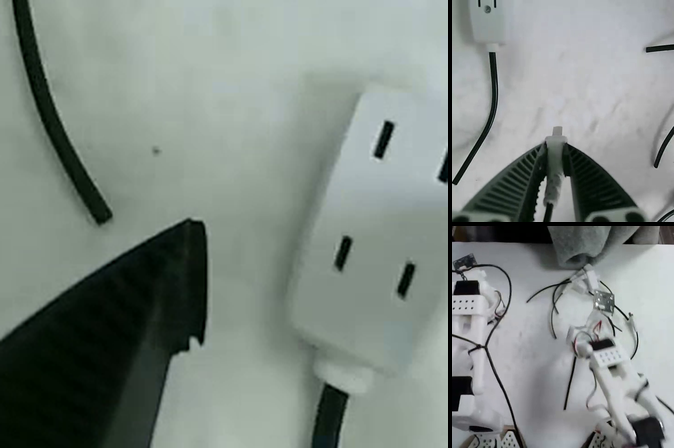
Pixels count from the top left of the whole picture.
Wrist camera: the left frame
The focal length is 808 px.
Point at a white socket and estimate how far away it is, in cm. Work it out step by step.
Position in the image: (393, 239)
Endpoints: (332, 383), (438, 102)
Span in the image = √((438 - 332)² + (383 - 102)²) = 300 px
Real span ≈ 5.8 cm
Depth = focal length · real span / span in the image = 808 · 5.8 / 300 = 15.6 cm
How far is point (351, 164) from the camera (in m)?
0.146
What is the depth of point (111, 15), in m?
0.192
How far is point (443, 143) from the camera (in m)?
0.141
